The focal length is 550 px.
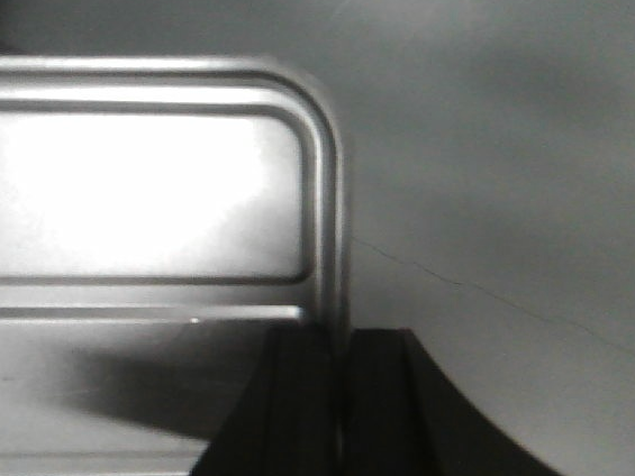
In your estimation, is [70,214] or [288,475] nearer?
[288,475]

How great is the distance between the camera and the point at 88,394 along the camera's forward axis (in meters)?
0.12

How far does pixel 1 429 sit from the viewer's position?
5.01 inches

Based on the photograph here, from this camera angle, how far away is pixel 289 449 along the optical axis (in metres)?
0.08

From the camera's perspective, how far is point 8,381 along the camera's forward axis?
12.2 cm

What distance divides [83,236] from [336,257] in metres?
0.05

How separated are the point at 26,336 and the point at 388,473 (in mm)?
81

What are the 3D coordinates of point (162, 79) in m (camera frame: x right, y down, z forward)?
(-0.029, -0.029, 0.103)

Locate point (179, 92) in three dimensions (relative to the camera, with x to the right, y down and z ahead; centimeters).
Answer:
(-2.6, -2.7, 10.4)

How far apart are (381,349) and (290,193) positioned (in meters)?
0.04

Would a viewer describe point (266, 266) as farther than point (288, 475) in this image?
Yes

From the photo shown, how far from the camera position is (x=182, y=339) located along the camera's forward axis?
0.12 metres

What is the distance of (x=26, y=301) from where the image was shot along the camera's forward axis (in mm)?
117

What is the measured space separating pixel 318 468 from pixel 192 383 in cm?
5.4

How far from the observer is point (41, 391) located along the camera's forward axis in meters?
0.12

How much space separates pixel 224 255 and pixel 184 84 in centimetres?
3.5

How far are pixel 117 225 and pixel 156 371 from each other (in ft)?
0.11

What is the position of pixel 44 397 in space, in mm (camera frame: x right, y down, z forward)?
(-59, 35, 124)

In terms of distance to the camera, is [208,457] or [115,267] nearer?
[208,457]

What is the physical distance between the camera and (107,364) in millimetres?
122

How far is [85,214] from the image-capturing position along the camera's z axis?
0.11m
